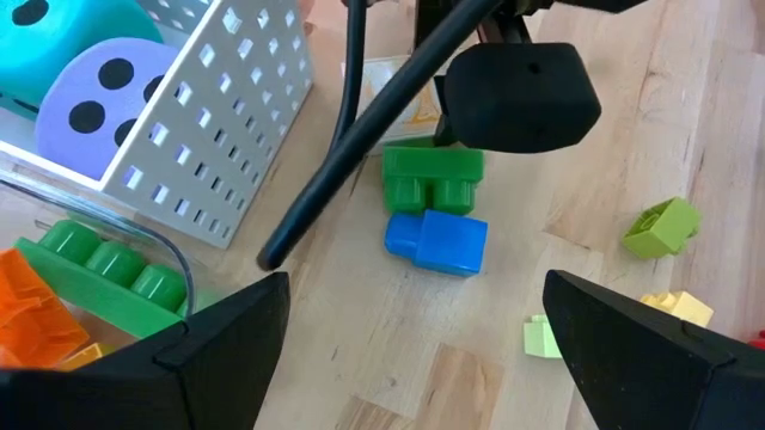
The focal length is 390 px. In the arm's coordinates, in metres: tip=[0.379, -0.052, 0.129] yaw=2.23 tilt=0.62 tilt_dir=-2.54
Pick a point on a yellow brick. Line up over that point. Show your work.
Yellow brick: at (681, 305)
Spot straight below the gripper: (394, 308)
Gap right in the picture ≈ 0.165 m
Gap up in the picture ≈ -0.001 m
Picture right, in the arm's axes = (cos(yaw), sin(yaw)) = (cos(2.23), sin(2.23)) = (-0.612, 0.790)
Picture up, in the arm's axes = (-sin(yaw), cos(yaw)) = (-0.790, -0.612)
Move = gap right × picture right + gap up × picture up = 0.165 × (-0.612, 0.790) + (-0.001) × (-0.790, -0.612) = (-0.100, 0.131) m
New position = tip + move = (0.379, -0.052) + (-0.100, 0.131) = (0.279, 0.079) m
Length of the move = √((-0.100)² + 0.131²) = 0.165 m
Already lined up (within 0.02 m)? 0.165 ≥ 0.02, so no
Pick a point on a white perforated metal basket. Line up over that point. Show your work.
White perforated metal basket: at (187, 169)
Spot straight below the gripper: (394, 308)
Gap right in the picture ≈ -0.101 m
Gap up in the picture ≈ 0.061 m
Picture right, in the arm's axes = (cos(yaw), sin(yaw)) = (cos(2.23), sin(2.23)) = (-0.612, 0.790)
Picture up, in the arm's axes = (-sin(yaw), cos(yaw)) = (-0.790, -0.612)
Move = gap right × picture right + gap up × picture up = -0.101 × (-0.612, 0.790) + 0.061 × (-0.790, -0.612) = (0.014, -0.117) m
New position = tip + move = (0.379, -0.052) + (0.014, -0.117) = (0.393, -0.169) m
Length of the move = √(0.014² + (-0.117)²) = 0.118 m
Already lined up (within 0.02 m)? 0.118 ≥ 0.02, so no
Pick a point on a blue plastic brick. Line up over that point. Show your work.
Blue plastic brick: at (439, 239)
Spot straight below the gripper: (394, 308)
Gap right in the picture ≈ 0.024 m
Gap up in the picture ≈ 0.038 m
Picture right, in the arm's axes = (cos(yaw), sin(yaw)) = (cos(2.23), sin(2.23)) = (-0.612, 0.790)
Picture up, in the arm's axes = (-sin(yaw), cos(yaw)) = (-0.790, -0.612)
Move = gap right × picture right + gap up × picture up = 0.024 × (-0.612, 0.790) + 0.038 × (-0.790, -0.612) = (-0.045, -0.004) m
New position = tip + move = (0.379, -0.052) + (-0.045, -0.004) = (0.334, -0.056) m
Length of the move = √((-0.045)² + (-0.004)²) = 0.045 m
Already lined up (within 0.02 m)? 0.045 ≥ 0.02, so no
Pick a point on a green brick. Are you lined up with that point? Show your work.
Green brick: at (432, 174)
Spot straight below the gripper: (394, 308)
Gap right in the picture ≈ 0.023 m
Gap up in the picture ≈ 0.081 m
Picture right, in the arm's axes = (cos(yaw), sin(yaw)) = (cos(2.23), sin(2.23)) = (-0.612, 0.790)
Picture up, in the arm's axes = (-sin(yaw), cos(yaw)) = (-0.790, -0.612)
Move = gap right × picture right + gap up × picture up = 0.023 × (-0.612, 0.790) + 0.081 × (-0.790, -0.612) = (-0.078, -0.031) m
New position = tip + move = (0.379, -0.052) + (-0.078, -0.031) = (0.301, -0.083) m
Length of the move = √((-0.078)² + (-0.031)²) = 0.084 m
Lined up (within 0.02 m)? 0.084 ≥ 0.02, so no
